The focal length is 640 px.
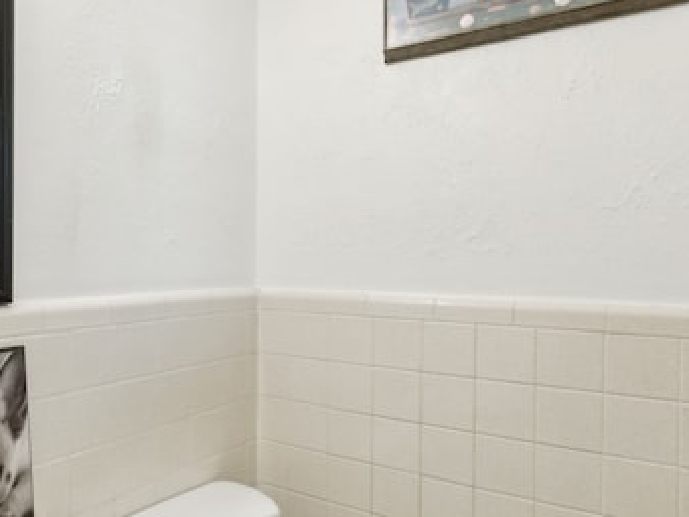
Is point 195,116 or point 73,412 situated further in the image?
point 195,116

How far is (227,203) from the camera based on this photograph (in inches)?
61.0

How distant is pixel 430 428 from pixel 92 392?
0.71 m

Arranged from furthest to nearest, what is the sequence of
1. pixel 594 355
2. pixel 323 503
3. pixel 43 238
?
pixel 323 503
pixel 594 355
pixel 43 238

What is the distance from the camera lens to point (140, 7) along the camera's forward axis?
4.20 feet

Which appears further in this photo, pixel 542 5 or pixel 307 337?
pixel 307 337

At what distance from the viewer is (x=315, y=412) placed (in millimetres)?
1547

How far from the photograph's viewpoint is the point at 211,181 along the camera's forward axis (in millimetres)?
1495

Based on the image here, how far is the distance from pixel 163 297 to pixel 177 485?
416 mm

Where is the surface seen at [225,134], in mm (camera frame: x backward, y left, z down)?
(-1545, 296, -306)

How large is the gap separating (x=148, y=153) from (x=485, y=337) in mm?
793

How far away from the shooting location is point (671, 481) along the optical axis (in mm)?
1215

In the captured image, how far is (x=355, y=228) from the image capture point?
1518mm

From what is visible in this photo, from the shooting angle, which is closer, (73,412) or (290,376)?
(73,412)

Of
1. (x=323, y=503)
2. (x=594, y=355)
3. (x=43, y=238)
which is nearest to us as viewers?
(x=43, y=238)

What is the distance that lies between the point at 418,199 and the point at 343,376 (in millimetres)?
439

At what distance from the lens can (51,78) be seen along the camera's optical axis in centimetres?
108

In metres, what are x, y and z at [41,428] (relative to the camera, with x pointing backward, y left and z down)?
(-1.04, 0.53, 0.30)

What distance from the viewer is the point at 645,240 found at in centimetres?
125

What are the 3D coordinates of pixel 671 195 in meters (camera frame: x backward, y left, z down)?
(-1.23, -0.56, -0.11)

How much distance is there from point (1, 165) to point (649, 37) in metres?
1.15

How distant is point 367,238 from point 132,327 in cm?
58

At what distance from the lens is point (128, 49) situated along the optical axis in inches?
49.1
